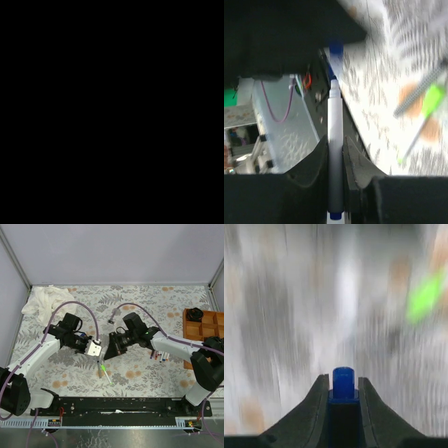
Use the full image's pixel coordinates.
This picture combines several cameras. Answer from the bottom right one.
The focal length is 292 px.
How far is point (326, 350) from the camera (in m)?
0.274
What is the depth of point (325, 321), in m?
0.270
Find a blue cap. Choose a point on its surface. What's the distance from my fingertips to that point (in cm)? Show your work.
Where the fingertips would meet: at (346, 381), depth ≈ 14.9 cm
Blue cap: at (342, 380), depth ≈ 11.7 cm
Forward = object depth − fingertip depth = 11.7 − 14.9 = -3.2 cm
Right of the fingertips ≈ -0.1 cm
Down from the fingertips ≈ -0.4 cm
Total distance = √(forward² + right² + down²) = √((-3.2)² + (-0.1)² + (-0.4)²) = 3.2 cm
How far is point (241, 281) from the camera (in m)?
0.292
